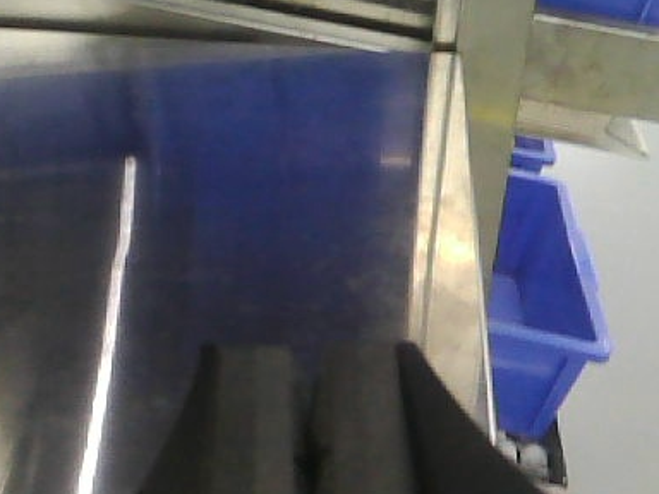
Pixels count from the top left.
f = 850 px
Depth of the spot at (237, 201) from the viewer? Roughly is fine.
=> Roughly 43cm.
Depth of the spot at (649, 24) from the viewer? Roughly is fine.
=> Roughly 64cm.
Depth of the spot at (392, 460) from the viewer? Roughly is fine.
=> Roughly 9cm.
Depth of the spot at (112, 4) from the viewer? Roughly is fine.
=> Roughly 59cm.
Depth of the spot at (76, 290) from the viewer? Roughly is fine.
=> Roughly 37cm.
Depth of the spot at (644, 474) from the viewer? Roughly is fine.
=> Roughly 134cm.
